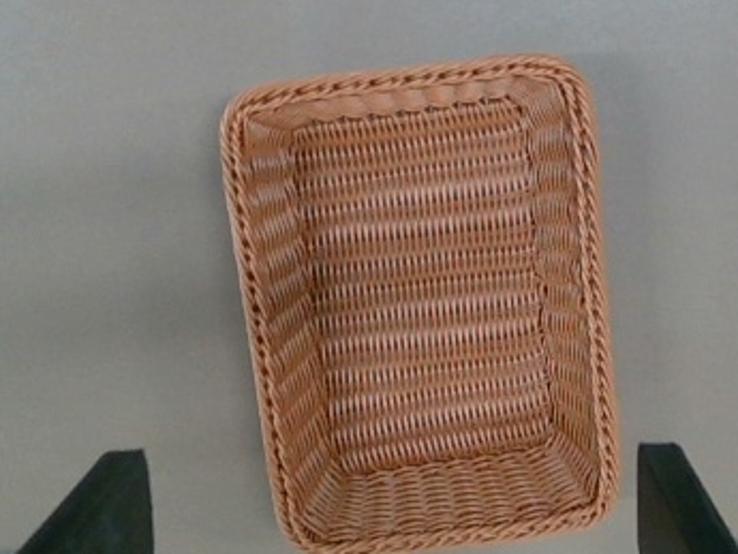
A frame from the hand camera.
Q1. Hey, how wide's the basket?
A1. 242 mm

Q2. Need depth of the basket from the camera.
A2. 604 mm

